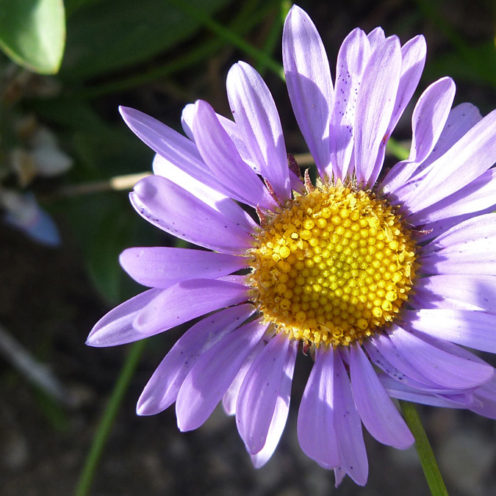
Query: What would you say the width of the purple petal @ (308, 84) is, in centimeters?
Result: approximately 0.4 centimeters
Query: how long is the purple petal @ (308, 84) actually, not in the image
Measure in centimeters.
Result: approximately 1.5 centimeters
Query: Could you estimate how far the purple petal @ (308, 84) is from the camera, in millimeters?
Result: approximately 79 millimeters
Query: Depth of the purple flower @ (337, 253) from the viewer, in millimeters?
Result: approximately 87 millimeters
